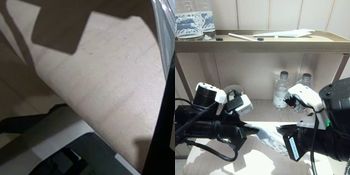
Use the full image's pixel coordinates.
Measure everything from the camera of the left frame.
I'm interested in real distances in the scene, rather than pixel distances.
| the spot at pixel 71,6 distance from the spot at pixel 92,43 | 0.036 m. |
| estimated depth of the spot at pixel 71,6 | 0.293 m. |
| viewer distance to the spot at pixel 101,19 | 0.285 m. |
